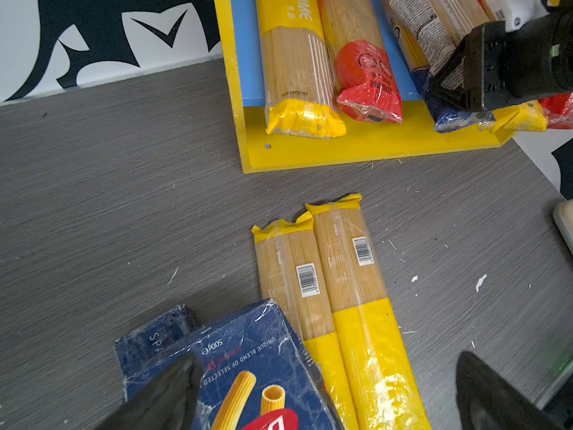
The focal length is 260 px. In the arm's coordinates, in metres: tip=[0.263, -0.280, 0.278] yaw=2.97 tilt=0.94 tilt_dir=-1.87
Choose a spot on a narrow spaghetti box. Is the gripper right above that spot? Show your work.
Narrow spaghetti box: pixel (157, 336)
Going straight down, the gripper lands at: (288, 364)
Offset right in the image ≈ -0.143 m
Offset up in the image ≈ 0.026 m
Image right, in the arm's axes = (cos(yaw), sin(yaw)) = (cos(2.97), sin(2.97)) = (-0.985, 0.171)
Image up, in the arm's axes = (-sin(yaw), cos(yaw)) = (-0.171, -0.985)
Move = offset right · image right + offset up · image up = -0.143 · (-0.985, 0.171) + 0.026 · (-0.171, -0.985) = (0.136, -0.050) m
Goal = tip + move = (0.263, -0.280) + (0.136, -0.050) = (0.399, -0.330) m
Distance to move = √(0.136² + (-0.050)²) = 0.145 m
Lined up (within 0.02 m)? 0.145 ≥ 0.02, so no
